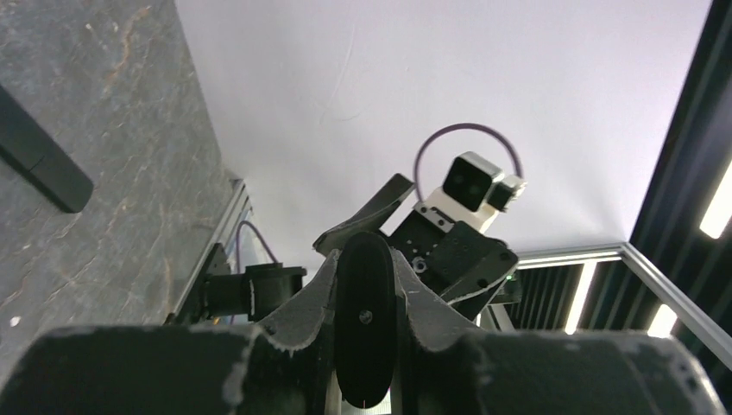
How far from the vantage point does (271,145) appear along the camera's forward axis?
769 mm

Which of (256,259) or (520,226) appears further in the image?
(520,226)

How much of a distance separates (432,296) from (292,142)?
71.2 cm

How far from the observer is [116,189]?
0.395 m

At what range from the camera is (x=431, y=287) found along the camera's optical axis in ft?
1.006

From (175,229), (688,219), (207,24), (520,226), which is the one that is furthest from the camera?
(688,219)

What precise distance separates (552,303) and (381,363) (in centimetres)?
374.0

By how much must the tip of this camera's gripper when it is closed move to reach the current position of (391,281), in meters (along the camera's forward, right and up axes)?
(-0.050, 0.007, 0.000)

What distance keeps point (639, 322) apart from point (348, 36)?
114.24 inches

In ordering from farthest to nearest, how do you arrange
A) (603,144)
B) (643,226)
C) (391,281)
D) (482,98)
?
(643,226)
(603,144)
(482,98)
(391,281)

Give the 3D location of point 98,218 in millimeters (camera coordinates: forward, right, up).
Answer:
(366, -271, -11)

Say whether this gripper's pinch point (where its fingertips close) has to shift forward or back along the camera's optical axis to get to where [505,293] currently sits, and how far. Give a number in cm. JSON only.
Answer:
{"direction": "forward", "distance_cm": 22.3}

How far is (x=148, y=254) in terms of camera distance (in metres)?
0.443

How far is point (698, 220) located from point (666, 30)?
1.811 meters

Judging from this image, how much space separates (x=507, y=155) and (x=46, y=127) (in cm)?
76.2

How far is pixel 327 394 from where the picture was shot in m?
0.075

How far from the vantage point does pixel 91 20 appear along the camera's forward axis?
38.2 centimetres

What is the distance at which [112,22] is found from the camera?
415 mm

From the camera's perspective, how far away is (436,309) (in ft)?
0.286

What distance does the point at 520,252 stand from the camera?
0.964 meters

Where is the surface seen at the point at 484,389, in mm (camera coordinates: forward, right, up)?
(33, 10, -16)

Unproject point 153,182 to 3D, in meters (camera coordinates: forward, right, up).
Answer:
(0.466, -0.276, 0.031)

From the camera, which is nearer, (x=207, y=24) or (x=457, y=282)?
(x=457, y=282)

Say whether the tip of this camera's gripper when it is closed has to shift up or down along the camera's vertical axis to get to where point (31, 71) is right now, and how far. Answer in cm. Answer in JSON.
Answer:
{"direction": "up", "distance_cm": 13.2}

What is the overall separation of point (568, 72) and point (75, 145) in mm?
786

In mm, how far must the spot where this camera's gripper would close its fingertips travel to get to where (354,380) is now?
61

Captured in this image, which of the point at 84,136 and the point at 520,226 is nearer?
the point at 84,136
